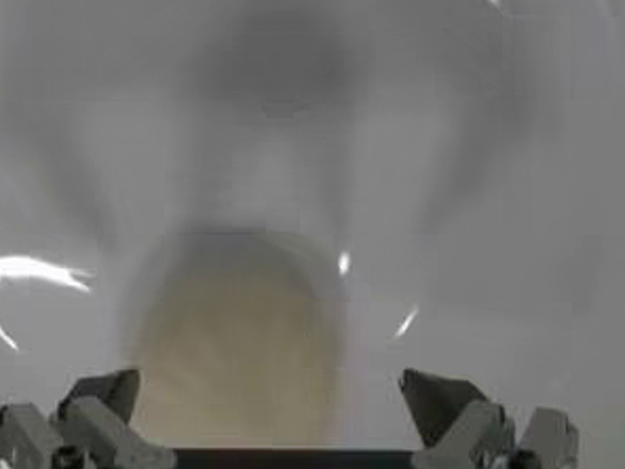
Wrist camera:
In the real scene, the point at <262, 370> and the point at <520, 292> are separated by 11.4cm, point to point.
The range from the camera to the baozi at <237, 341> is 28.6cm.
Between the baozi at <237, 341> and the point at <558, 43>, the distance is 17.3cm.
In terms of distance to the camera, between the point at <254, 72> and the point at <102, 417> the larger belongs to the point at <254, 72>.
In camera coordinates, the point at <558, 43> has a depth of 27.8cm.
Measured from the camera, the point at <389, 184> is 28.5cm away.
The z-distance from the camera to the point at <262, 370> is 28.9cm.
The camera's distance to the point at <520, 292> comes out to 30.3cm.
